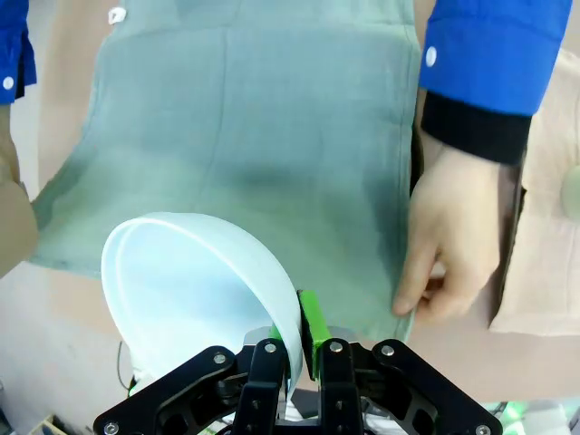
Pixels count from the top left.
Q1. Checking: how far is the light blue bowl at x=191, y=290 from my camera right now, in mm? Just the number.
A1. 184

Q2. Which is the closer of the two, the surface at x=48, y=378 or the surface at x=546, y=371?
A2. surface at x=546, y=371

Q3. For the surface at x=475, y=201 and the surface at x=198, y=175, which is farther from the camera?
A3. surface at x=198, y=175

